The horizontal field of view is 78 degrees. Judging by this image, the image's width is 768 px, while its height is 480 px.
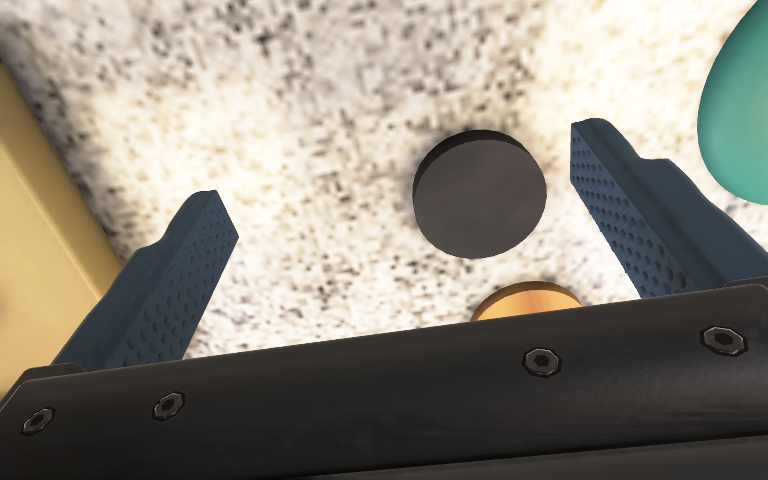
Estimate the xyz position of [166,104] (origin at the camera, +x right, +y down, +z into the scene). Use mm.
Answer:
(-95, -59, 206)

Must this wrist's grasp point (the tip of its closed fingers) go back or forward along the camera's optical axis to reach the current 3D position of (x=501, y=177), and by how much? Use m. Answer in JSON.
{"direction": "forward", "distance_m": 0.056}

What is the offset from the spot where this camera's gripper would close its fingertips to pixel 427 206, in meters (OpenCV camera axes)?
(0.018, 0.003, 0.064)

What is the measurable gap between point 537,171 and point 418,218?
0.184 feet

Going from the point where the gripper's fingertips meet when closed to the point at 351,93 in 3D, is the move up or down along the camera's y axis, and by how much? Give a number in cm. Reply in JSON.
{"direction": "up", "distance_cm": 4.5}

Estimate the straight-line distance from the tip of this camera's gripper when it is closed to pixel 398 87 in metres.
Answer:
0.07

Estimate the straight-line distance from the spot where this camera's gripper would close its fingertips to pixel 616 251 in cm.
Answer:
6.9

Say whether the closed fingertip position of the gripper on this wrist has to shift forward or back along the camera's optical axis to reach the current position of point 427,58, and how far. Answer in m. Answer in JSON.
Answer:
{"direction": "forward", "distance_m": 0.044}

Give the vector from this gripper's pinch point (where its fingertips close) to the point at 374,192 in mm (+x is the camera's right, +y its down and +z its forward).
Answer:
(-7, -5, 75)

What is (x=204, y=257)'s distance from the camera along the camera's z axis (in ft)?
0.45

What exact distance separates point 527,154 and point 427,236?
0.189 feet

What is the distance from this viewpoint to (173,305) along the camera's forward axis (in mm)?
120

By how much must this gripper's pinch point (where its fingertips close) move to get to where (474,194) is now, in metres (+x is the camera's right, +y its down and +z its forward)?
(0.039, -0.003, 0.061)

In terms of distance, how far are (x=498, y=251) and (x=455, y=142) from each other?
0.191 feet

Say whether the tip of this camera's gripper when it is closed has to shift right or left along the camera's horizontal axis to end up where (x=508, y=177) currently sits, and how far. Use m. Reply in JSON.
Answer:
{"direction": "right", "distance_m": 0.053}

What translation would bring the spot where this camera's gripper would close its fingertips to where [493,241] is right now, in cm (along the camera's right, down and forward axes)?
(5.0, 1.9, 7.3)

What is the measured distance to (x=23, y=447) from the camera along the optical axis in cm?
6.5

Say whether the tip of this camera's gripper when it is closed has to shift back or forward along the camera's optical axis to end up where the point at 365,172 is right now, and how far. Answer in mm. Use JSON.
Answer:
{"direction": "forward", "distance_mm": 70}

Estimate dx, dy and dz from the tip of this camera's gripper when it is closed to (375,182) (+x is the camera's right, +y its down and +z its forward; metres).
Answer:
(-0.006, -0.009, 0.073)

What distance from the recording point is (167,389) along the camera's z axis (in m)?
0.07
